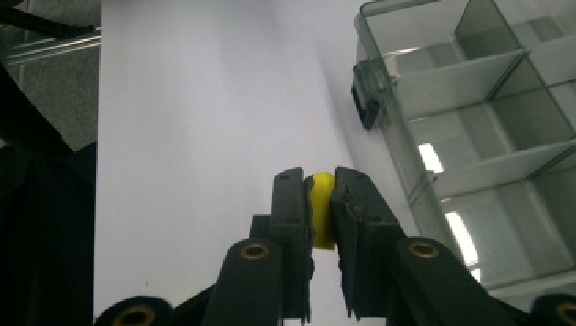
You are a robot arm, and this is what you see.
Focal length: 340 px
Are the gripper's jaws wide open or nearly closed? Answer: Nearly closed
What distance separates the small yellow earplug seen at (321, 205) from the camera? No need to be exact. Answer: 9 centimetres
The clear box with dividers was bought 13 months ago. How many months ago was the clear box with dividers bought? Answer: The clear box with dividers was bought 13 months ago.
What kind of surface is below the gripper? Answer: It is a plain, smooth white surface.
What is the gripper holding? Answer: A small yellow object
